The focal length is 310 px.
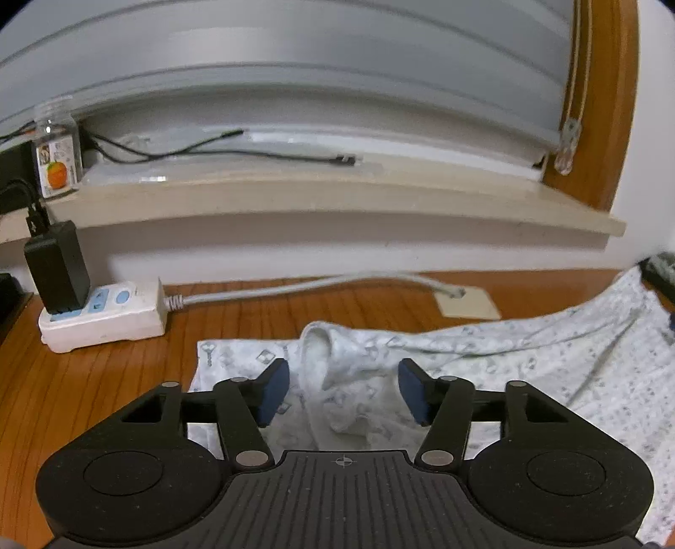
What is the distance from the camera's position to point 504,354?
0.764 ft

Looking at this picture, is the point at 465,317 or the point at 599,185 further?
the point at 599,185

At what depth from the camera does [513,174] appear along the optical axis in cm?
42.7

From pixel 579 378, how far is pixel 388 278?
0.723 ft

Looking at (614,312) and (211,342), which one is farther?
(614,312)

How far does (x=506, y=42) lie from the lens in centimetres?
27.6

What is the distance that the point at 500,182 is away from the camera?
1.133 ft

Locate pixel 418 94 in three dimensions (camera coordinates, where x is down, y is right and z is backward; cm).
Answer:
(-22.0, 8.4, -30.2)

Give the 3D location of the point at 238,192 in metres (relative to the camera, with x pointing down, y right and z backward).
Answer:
(-0.073, -0.079, -0.221)

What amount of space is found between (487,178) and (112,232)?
1.374 feet

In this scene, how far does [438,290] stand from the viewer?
330mm

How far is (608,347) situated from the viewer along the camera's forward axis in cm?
24.4

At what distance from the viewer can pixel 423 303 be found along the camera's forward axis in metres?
0.309

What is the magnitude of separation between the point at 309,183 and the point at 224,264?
0.123m

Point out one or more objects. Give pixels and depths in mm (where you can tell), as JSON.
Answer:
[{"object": "white power strip", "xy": [106, 312], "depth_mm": 199}, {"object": "window sill", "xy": [295, 198]}, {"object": "jar", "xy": [57, 164]}, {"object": "floor plate", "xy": [466, 302], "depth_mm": 320}, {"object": "black adapter", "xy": [57, 270]}, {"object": "wooden table", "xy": [106, 380], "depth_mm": 181}]

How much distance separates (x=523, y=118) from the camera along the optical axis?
0.345m

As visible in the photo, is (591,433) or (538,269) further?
(538,269)

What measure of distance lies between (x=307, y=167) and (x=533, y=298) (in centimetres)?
30.4
